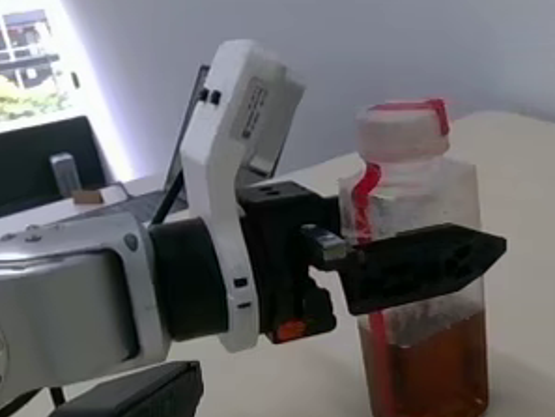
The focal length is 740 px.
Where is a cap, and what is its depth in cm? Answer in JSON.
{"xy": [398, 131], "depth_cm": 30.1}
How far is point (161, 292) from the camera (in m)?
0.288
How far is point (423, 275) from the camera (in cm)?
31.1
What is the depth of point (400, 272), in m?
0.304
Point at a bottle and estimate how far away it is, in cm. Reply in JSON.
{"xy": [425, 346], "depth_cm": 34.0}
